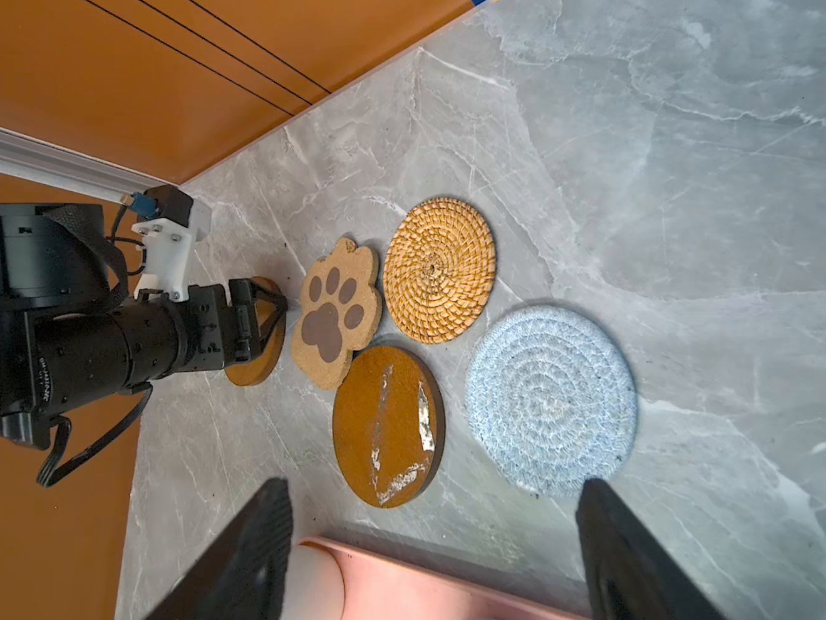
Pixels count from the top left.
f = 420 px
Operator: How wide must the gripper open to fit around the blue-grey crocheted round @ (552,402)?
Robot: 4.1 in.
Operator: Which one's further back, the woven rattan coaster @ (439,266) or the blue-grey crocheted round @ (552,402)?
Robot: The woven rattan coaster.
